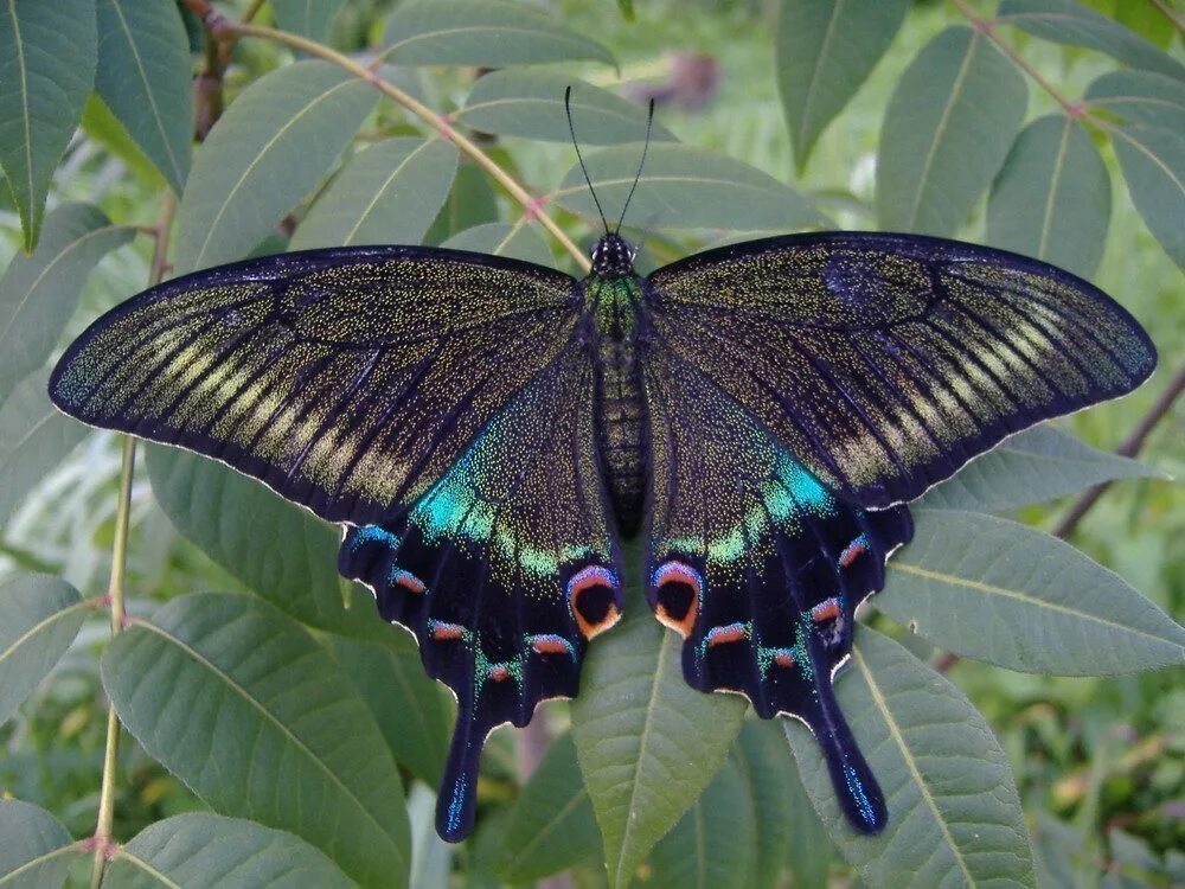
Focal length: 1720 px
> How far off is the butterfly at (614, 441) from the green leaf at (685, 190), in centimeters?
Somewhere around 2.6 centimeters.
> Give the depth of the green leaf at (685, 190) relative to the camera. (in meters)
0.166 meters or so.
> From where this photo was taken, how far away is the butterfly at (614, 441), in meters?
Estimated at 0.171 meters.
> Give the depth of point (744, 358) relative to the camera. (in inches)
Roughly 6.7 inches.
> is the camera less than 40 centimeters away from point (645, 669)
yes
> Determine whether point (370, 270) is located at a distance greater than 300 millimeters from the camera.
no
